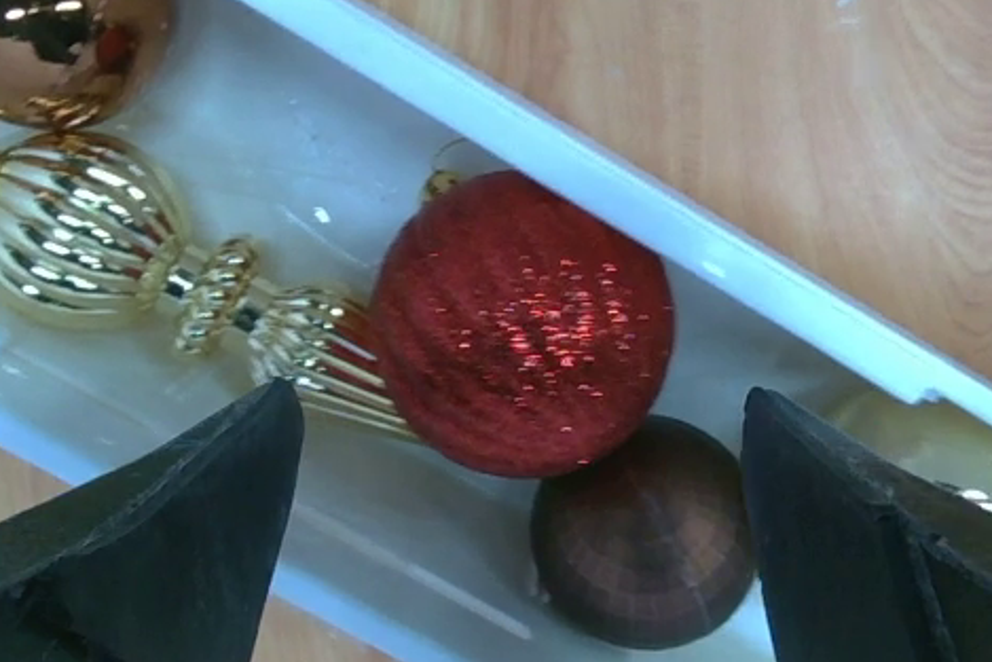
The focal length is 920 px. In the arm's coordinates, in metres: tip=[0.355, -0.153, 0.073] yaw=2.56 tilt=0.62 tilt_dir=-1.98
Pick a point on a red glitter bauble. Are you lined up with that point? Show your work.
Red glitter bauble: pixel (525, 326)
Spot straight below the gripper: (524, 385)
Offset right in the image ≈ 0.001 m
Offset up in the image ≈ 0.010 m
Image right, in the arm's axes = (cos(yaw), sin(yaw)) = (cos(2.56), sin(2.56)) = (-0.836, 0.549)
Image up, in the arm's axes = (-sin(yaw), cos(yaw)) = (-0.549, -0.836)
Move = offset right · image right + offset up · image up = 0.001 · (-0.836, 0.549) + 0.010 · (-0.549, -0.836) = (-0.006, -0.008) m
Target = tip + move = (0.355, -0.153) + (-0.006, -0.008) = (0.349, -0.161) m
Length of the move = √((-0.006)² + (-0.008)²) = 0.010 m
Lined up (within 0.02 m)? 0.010 < 0.02, so yes
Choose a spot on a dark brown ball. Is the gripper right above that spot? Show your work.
Dark brown ball: pixel (637, 527)
Spot straight below the gripper: (524, 385)
Offset right in the image ≈ 0.022 m
Offset up in the image ≈ -0.033 m
Image right, in the arm's axes = (cos(yaw), sin(yaw)) = (cos(2.56), sin(2.56)) = (-0.836, 0.549)
Image up, in the arm's axes = (-sin(yaw), cos(yaw)) = (-0.549, -0.836)
Move = offset right · image right + offset up · image up = 0.022 · (-0.836, 0.549) + (-0.033) · (-0.549, -0.836) = (0.000, 0.040) m
Target = tip + move = (0.355, -0.153) + (0.000, 0.040) = (0.355, -0.113) m
Length of the move = √(0.000² + 0.040²) = 0.040 m
Lined up (within 0.02 m)? 0.040 ≥ 0.02, so no
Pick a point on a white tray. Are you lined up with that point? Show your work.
White tray: pixel (314, 104)
Spot straight below the gripper: (524, 385)
Offset right in the image ≈ -0.051 m
Offset up in the image ≈ 0.043 m
Image right, in the arm's axes = (cos(yaw), sin(yaw)) = (cos(2.56), sin(2.56)) = (-0.836, 0.549)
Image up, in the arm's axes = (-sin(yaw), cos(yaw)) = (-0.549, -0.836)
Move = offset right · image right + offset up · image up = -0.051 · (-0.836, 0.549) + 0.043 · (-0.549, -0.836) = (0.019, -0.064) m
Target = tip + move = (0.355, -0.153) + (0.019, -0.064) = (0.374, -0.217) m
Length of the move = √(0.019² + (-0.064)²) = 0.067 m
Lined up (within 0.02 m)? 0.067 ≥ 0.02, so no
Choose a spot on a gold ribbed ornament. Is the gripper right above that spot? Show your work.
Gold ribbed ornament: pixel (77, 225)
Spot straight below the gripper: (524, 385)
Offset right in the image ≈ -0.088 m
Offset up in the image ≈ 0.022 m
Image right, in the arm's axes = (cos(yaw), sin(yaw)) = (cos(2.56), sin(2.56)) = (-0.836, 0.549)
Image up, in the arm's axes = (-sin(yaw), cos(yaw)) = (-0.549, -0.836)
Move = offset right · image right + offset up · image up = -0.088 · (-0.836, 0.549) + 0.022 · (-0.549, -0.836) = (0.061, -0.067) m
Target = tip + move = (0.355, -0.153) + (0.061, -0.067) = (0.416, -0.220) m
Length of the move = √(0.061² + (-0.067)²) = 0.091 m
Lined up (within 0.02 m)? 0.091 ≥ 0.02, so no
